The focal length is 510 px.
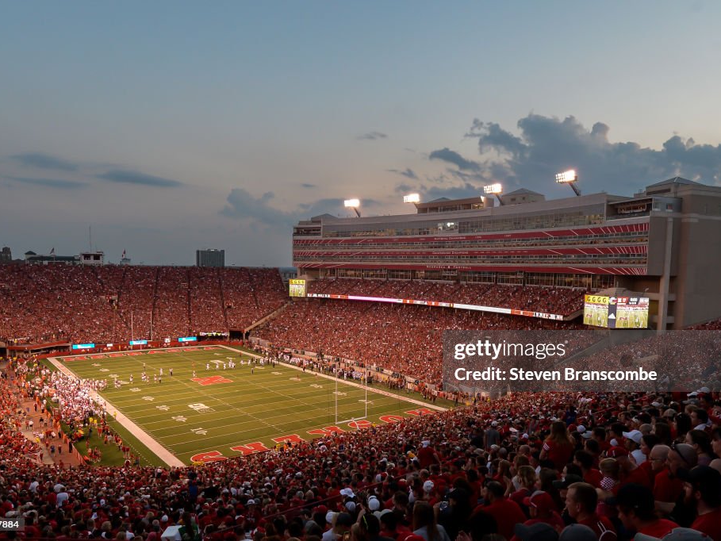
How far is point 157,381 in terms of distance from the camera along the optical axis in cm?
4128

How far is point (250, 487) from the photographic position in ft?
46.1

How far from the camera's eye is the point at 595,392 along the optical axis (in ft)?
76.7

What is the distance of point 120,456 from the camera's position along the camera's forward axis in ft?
84.9

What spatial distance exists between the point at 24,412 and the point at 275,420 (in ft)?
47.4

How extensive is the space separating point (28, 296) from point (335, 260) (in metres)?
35.4

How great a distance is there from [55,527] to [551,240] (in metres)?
42.7

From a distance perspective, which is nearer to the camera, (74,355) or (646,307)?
(646,307)

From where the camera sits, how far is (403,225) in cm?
6210

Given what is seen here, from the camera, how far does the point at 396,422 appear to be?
1170 inches

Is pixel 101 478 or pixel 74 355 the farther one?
pixel 74 355

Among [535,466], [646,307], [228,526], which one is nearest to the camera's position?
[535,466]

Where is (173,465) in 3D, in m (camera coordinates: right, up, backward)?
(-8.90, -9.27, -24.53)

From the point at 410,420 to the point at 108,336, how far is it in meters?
39.9

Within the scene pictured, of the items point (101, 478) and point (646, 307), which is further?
point (646, 307)

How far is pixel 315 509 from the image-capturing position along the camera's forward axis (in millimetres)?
8895

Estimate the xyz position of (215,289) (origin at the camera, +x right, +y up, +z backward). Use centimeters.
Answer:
(-1991, -256, -7074)

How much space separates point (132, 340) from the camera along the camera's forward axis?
2207 inches

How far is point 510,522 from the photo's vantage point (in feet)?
16.4

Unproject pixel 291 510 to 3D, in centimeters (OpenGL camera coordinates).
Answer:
(-130, -452, -969)

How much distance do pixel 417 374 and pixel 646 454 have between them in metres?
34.1

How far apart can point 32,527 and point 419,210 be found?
61.8 m

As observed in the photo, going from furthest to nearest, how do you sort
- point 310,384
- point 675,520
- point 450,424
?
point 310,384 > point 450,424 > point 675,520
